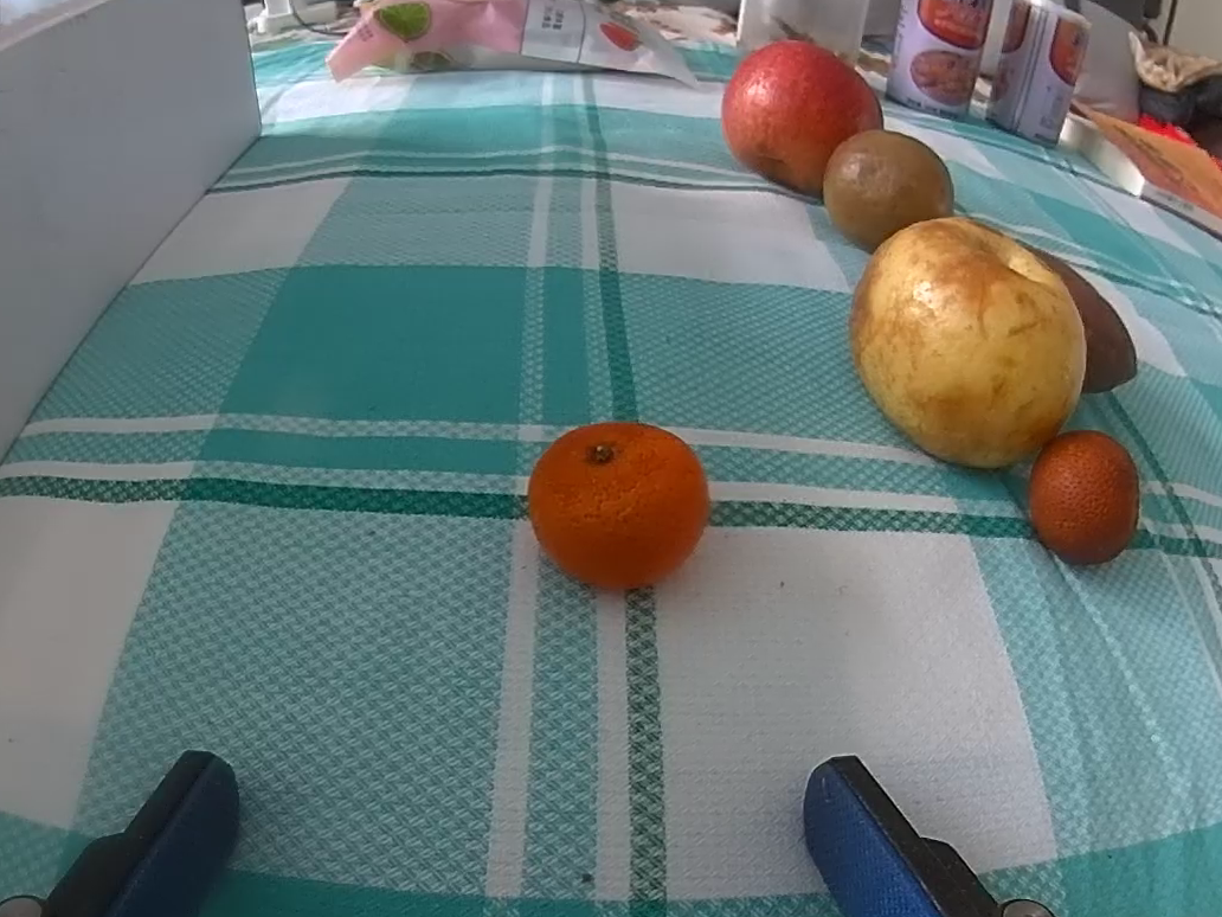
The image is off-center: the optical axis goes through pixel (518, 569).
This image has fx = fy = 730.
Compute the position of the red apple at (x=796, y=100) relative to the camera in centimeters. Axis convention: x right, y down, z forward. (10.7, -17.3, 22.2)
